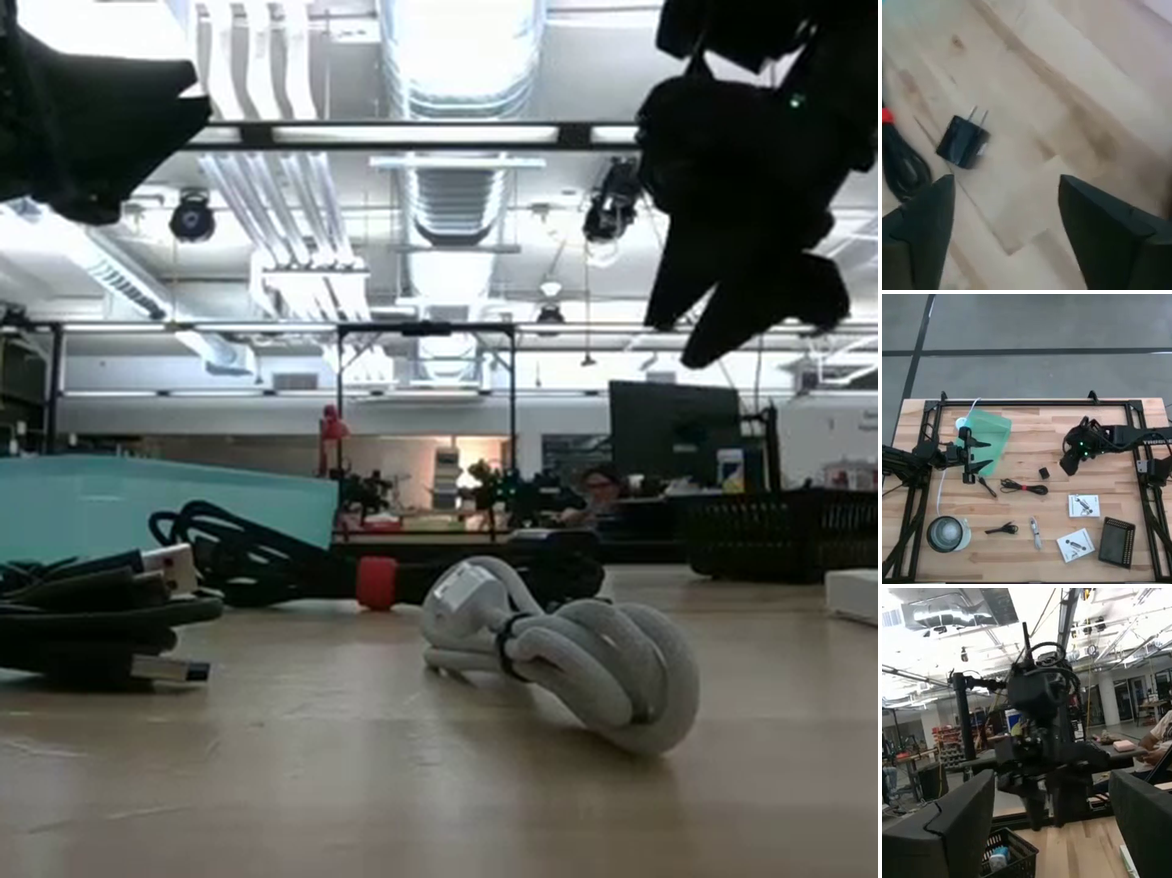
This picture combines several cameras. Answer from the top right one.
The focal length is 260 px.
How far off is the spot at pixel <947, 172> from whoever took this picture (centimetres)? Just the number. 24.0
What's the camera's distance to the spot at pixel <1146, 142> (centimetres)? Just the number. 22.5
Could you estimate how far the spot at pixel <1069, 253> is from the camera (centimetres)? Just the number. 21.9
Compare the spot at pixel <1035, 226> with the spot at pixel <1118, 206>: which one is closer to the camera? spot at pixel <1118, 206>
If I'm looking through this camera, how far away is the spot at pixel <995, 48> (centimetres)? Just the number. 25.3
How far is the spot at pixel <1107, 108> from me, looking through this camera (centimetres)? Just the number. 23.3
distance from the spot at pixel <947, 172> to the spot at pixel <1069, 253> (centimetres)? Just the number. 12.6
